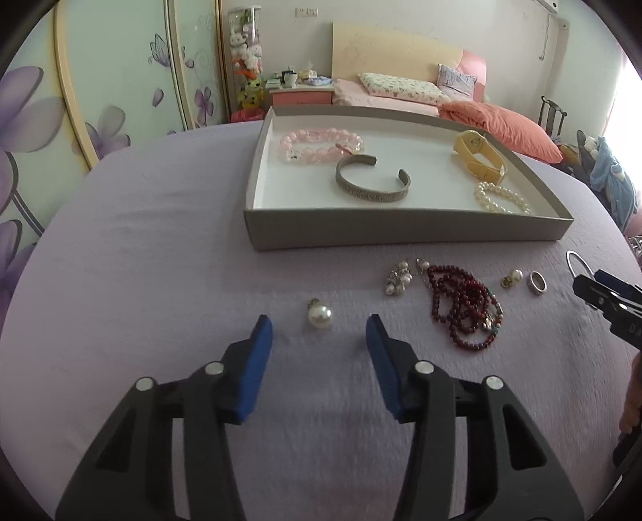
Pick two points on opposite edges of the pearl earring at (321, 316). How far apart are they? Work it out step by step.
Actual size ~ 1.5 cm
Endpoints: (307, 306), (330, 323)
Size in the image = sqrt((330 - 307)**2 + (323 - 306)**2) = 29 px
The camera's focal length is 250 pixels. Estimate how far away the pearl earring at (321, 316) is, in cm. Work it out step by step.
Distance = focal length * actual size / size in the image = 250 * 1.5 / 29 = 12.9 cm
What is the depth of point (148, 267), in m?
0.148
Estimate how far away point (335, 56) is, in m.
1.440
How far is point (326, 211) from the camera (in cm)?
13.5
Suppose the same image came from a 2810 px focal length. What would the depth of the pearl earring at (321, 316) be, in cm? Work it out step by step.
Distance = focal length * actual size / size in the image = 2810 * 1.5 / 29 = 145.3 cm
